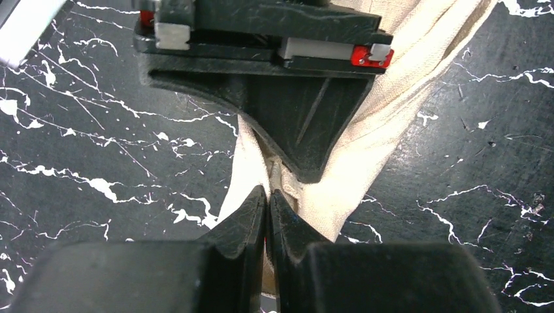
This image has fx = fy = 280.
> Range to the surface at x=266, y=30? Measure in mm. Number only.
92
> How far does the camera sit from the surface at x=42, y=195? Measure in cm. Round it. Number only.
24
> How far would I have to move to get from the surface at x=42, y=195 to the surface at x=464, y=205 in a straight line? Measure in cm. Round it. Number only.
33
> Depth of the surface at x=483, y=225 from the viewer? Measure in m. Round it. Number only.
0.18
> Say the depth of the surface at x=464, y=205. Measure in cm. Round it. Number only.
18
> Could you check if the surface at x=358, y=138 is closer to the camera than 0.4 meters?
Yes.
